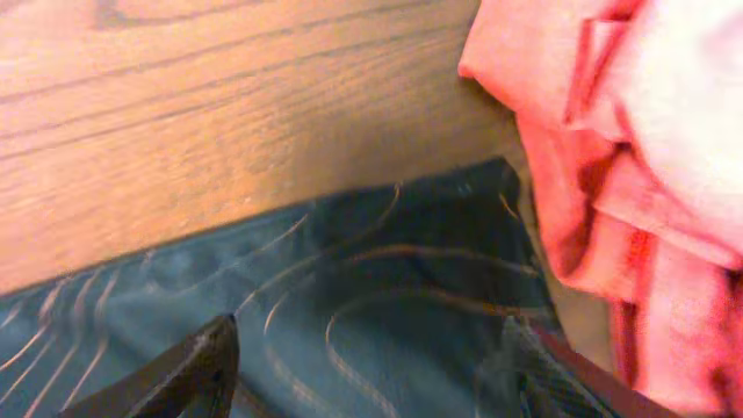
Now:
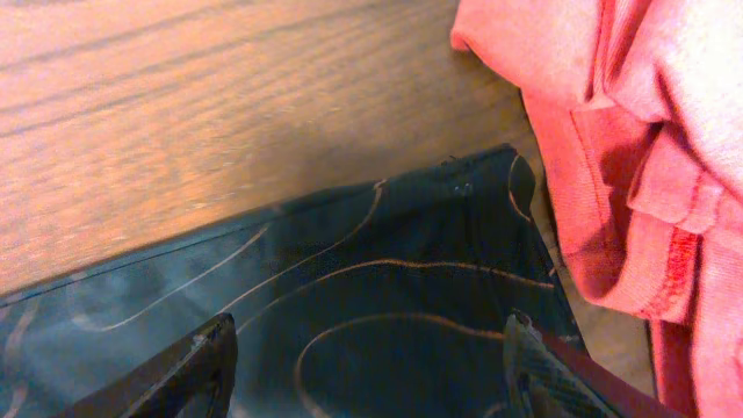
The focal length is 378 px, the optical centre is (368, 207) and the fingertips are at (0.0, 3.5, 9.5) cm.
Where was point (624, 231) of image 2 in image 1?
[590, 227]
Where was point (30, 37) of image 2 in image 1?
[109, 55]
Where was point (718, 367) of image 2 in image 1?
[661, 335]
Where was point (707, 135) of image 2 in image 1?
[655, 155]
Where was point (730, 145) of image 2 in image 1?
[673, 164]
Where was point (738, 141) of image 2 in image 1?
[678, 160]
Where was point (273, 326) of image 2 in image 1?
[310, 296]
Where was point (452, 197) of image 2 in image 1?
[456, 197]
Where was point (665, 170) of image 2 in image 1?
[625, 181]
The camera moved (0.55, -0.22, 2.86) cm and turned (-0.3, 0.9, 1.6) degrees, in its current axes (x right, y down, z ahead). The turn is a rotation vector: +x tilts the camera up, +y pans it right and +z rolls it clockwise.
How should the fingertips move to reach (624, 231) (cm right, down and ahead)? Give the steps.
Same point in image 1: (590, 227)
Lens distortion: small
Corrected for the turn = (590, 227) rotated by (0.3, -0.9, -1.6) degrees = (582, 219)
Disparity in x = 582 - 624 = -42 px
Pixels from centre = 582 - 368 = 214 px
Depth = (focal length * move right - pixels from centre * move ahead) / disparity = (378 * 0.55 - 214 * 2.86) / (-42) = (207.9 - 612.04) / (-42) = -404.14 / (-42) = 9.6 cm
Right of the camera = (x - centre x) * depth / focal length = (624 - 368) * 9.6 / 378 = 6.5 cm
Down from the camera = (y - centre y) * depth / focal length = (231 - 207) * 9.6 / 378 = 0.6 cm
Offset = (right, down, depth) - fingertips = (6.5, 0.6, 9.6) - (0.0, 3.5, 9.5) = (6.5, -2.9, 0.1) cm
If I closed now, would that point be between the fingertips? no
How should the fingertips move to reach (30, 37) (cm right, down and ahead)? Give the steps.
Same point in image 1: (109, 55)
Lens distortion: small
Corrected for the turn = (109, 55) rotated by (0.3, -0.9, -1.6) degrees = (95, 58)
Disparity in x = 95 - 30 = 65 px
Pixels from centre = 95 - 368 = -273 px
Depth = (focal length * move right - pixels from centre * move ahead) / disparity = (378 * 0.55 - (-273) * 2.86) / 65 = (207.9 - (-780.78)) / 65 = 988.68 / 65 = 15.2 cm
Right of the camera = (x - centre x) * depth / focal length = (30 - 368) * 15.2 / 378 = -13.6 cm
Down from the camera = (y - centre y) * depth / focal length = (37 - 207) * 15.2 / 378 = -6.8 cm
Offset = (right, down, depth) - fingertips = (-13.6, -6.8, 15.2) - (0.0, 3.5, 9.5) = (-13.6, -10.3, 5.7) cm
If I closed now, would that point be between the fingertips? no
